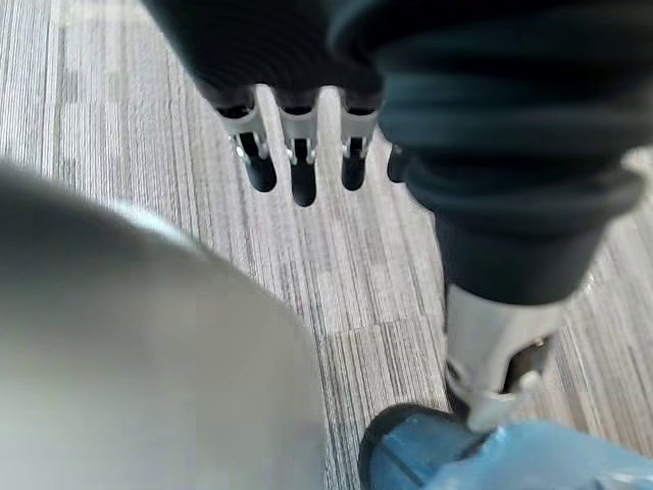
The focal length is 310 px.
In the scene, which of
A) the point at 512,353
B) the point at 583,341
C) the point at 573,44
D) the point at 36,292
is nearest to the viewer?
the point at 573,44

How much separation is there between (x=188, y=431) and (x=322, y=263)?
415 mm

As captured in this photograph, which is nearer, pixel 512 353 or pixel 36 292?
pixel 512 353

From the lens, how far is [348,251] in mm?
561

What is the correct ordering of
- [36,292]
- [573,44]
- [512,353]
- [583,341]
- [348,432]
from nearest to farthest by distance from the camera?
[573,44]
[512,353]
[36,292]
[348,432]
[583,341]

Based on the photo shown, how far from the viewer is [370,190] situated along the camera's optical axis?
610 mm

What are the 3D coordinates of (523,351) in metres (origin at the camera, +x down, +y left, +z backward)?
(0.019, -0.038, -0.062)

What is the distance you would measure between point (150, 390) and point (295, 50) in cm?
13.2

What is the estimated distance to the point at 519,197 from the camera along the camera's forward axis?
4.6cm

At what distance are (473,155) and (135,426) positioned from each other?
0.142 meters

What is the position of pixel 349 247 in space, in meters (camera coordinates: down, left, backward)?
(-0.012, -0.025, -0.564)

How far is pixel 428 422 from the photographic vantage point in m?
0.424

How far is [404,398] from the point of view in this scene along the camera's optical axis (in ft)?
1.699

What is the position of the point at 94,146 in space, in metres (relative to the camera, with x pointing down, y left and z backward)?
(-0.176, 0.396, -0.503)

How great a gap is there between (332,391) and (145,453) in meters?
0.408

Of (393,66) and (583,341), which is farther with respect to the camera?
(583,341)

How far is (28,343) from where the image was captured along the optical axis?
97mm

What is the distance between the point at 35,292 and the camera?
0.339ft

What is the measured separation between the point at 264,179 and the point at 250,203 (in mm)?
388

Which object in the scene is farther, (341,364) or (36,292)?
(341,364)

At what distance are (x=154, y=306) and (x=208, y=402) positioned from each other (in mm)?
54

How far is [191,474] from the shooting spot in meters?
0.129

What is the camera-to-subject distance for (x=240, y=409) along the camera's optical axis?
17.4 cm
